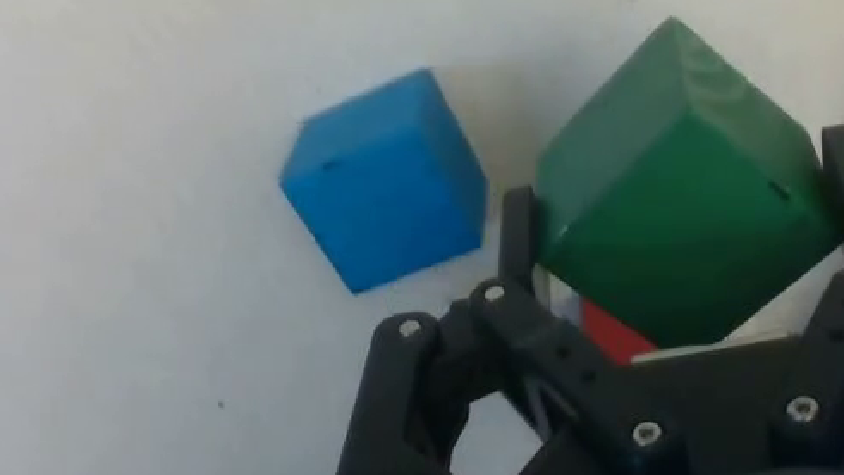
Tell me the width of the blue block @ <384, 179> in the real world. roughly 6.4 centimeters
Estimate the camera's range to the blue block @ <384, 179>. roughly 33.1 centimeters
